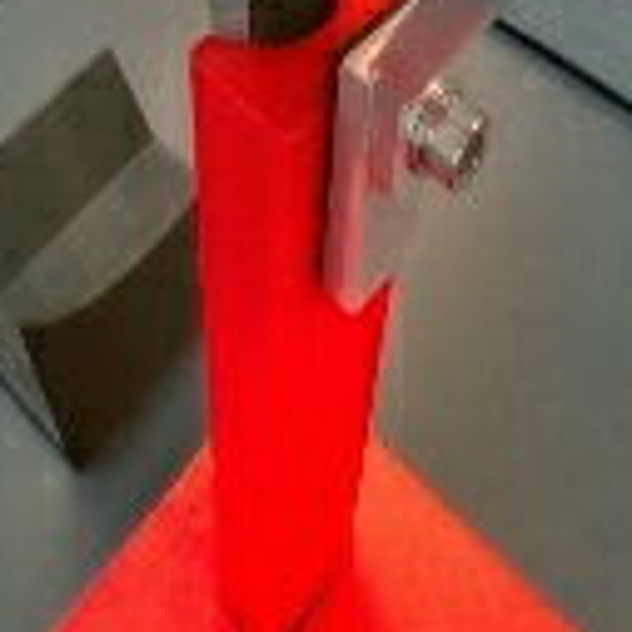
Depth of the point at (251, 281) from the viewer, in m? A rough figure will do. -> about 0.14m
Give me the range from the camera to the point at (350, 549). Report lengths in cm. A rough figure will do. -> about 24cm
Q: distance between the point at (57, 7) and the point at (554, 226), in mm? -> about 289mm
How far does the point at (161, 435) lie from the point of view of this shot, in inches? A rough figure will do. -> about 13in
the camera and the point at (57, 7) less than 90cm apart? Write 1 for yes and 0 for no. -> 1
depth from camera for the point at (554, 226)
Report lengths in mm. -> about 374mm
